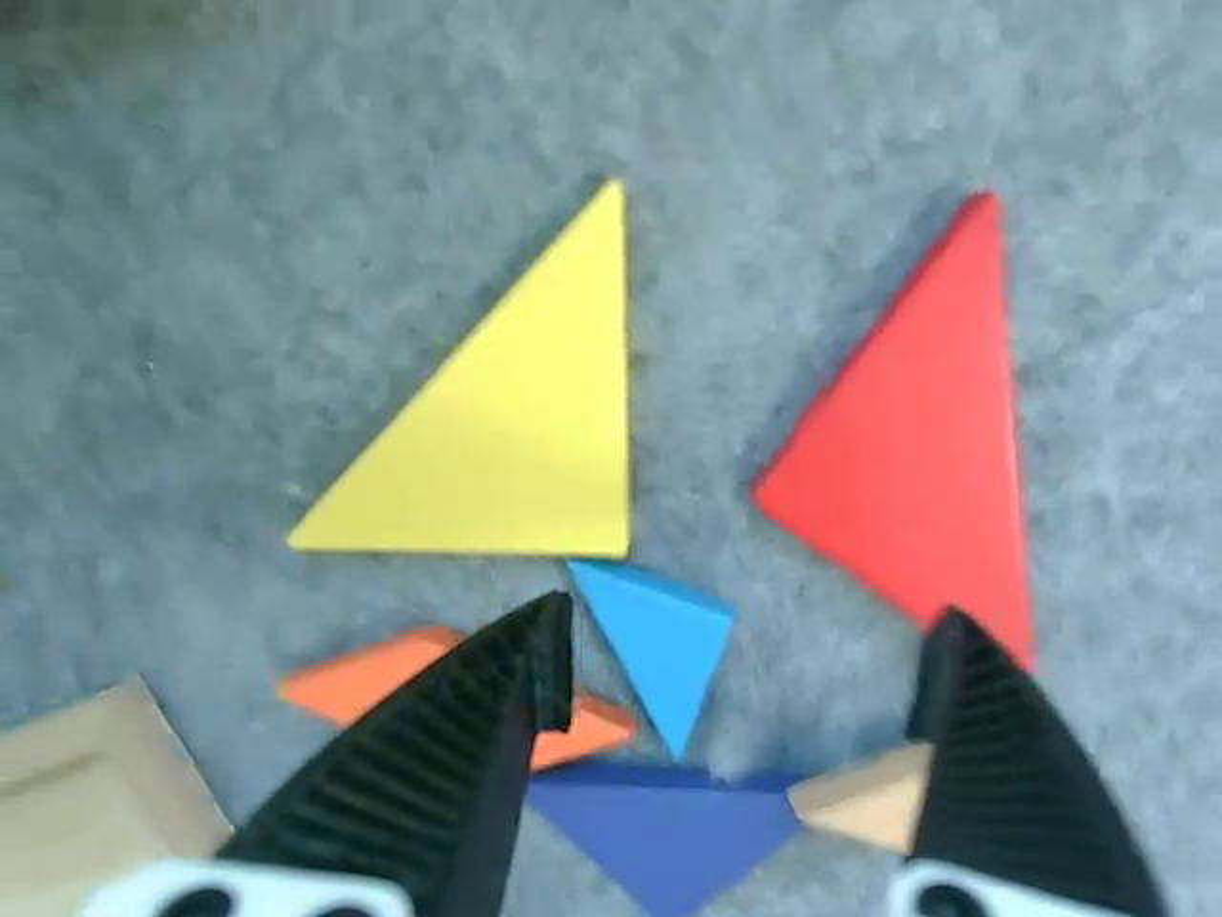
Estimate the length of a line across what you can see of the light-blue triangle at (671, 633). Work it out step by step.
Real span ≈ 2.3 cm
Edges: (620, 662), (720, 606)
Span in the image = √((720 - 620)² + (662 - 606)²) = 115 px
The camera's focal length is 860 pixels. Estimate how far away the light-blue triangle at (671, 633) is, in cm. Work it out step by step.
Depth = focal length × real span / span in the image = 860 × 2.3 / 115 = 17.2 cm
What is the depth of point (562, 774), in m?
0.183
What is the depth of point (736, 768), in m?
0.184
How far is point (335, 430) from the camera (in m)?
0.175
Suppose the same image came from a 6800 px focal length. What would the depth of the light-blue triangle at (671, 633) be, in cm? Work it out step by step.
Depth = focal length × real span / span in the image = 6800 × 2.3 / 115 = 136.0 cm
